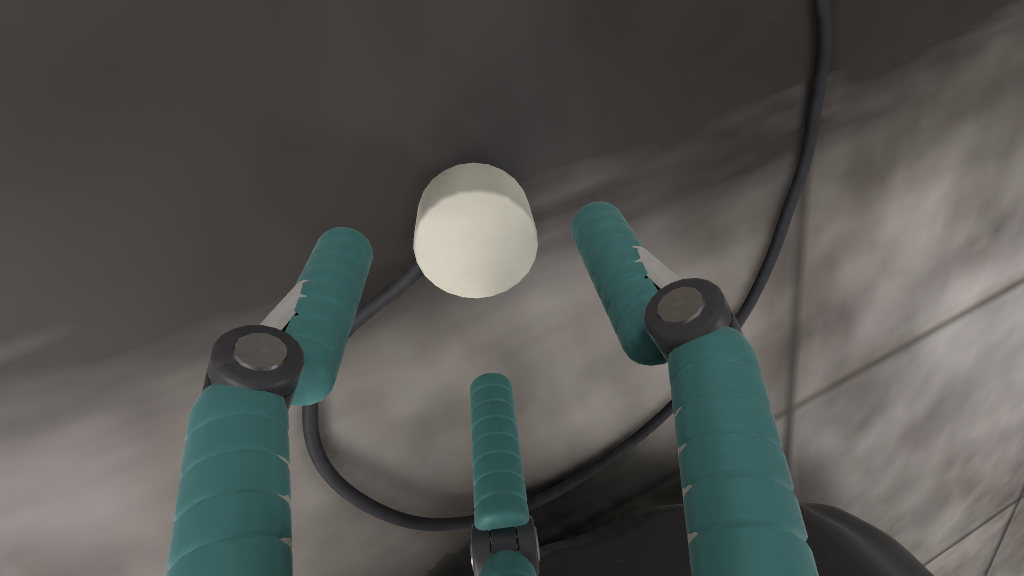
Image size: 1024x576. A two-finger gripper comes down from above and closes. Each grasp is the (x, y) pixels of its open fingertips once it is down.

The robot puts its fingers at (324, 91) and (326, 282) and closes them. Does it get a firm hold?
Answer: No

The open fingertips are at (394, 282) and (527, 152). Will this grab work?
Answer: Yes

